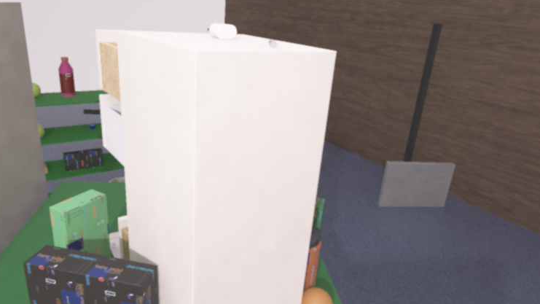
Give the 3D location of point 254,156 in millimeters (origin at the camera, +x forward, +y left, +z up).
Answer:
(516, 20, -6)

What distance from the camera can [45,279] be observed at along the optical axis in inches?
22.91

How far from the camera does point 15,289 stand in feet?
2.477

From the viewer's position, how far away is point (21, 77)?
1.038m

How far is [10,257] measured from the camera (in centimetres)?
84.4

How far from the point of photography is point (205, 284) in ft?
1.759

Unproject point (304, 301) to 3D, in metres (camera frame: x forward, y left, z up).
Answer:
(0.714, -0.064, -0.279)

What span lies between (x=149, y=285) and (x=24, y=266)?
0.192 m

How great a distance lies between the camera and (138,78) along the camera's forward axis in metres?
0.544

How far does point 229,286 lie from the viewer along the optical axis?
56.8 centimetres

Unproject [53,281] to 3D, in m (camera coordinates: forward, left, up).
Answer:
(0.580, 0.328, -0.197)

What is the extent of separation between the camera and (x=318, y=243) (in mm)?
738

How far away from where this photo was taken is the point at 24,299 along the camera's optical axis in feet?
2.407
